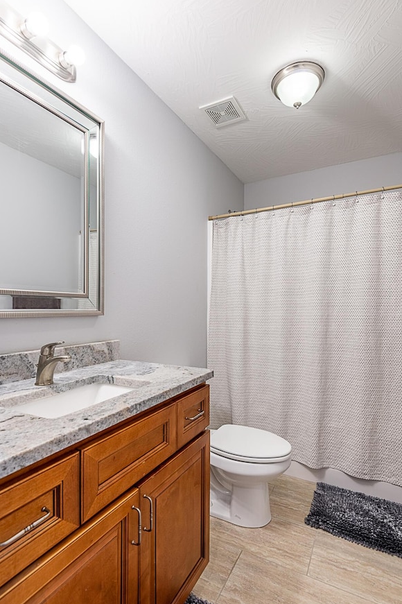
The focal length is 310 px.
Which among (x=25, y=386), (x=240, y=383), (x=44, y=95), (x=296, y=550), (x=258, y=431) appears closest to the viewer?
(x=25, y=386)

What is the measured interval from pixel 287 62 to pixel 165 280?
4.12ft

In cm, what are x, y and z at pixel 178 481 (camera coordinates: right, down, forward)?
(-7, 60, 102)

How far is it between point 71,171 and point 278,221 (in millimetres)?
1366

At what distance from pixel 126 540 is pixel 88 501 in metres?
0.21

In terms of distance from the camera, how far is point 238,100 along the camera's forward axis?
6.03 feet

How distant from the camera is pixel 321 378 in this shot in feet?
6.50

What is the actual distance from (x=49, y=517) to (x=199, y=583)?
102cm

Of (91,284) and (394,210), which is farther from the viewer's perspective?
(394,210)

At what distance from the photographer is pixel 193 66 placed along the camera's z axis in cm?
160

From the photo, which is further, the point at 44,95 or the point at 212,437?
the point at 212,437

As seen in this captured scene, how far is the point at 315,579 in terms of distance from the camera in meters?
1.27

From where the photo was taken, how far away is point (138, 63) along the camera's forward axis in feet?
5.23

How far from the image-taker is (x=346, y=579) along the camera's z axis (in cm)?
127

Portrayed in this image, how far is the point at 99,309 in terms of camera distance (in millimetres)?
1391

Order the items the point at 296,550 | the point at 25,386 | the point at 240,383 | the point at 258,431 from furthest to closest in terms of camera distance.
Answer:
the point at 240,383, the point at 258,431, the point at 296,550, the point at 25,386

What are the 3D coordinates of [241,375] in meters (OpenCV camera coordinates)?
(0.29, 0.53, 2.23)

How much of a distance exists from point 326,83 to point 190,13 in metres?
0.81

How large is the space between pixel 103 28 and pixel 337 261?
1693mm

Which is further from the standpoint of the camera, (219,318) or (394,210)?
(219,318)

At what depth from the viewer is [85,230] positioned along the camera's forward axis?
1355 millimetres

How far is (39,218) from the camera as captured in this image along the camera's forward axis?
1198mm

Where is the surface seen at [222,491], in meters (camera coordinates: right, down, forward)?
(0.12, 1.06, 1.71)
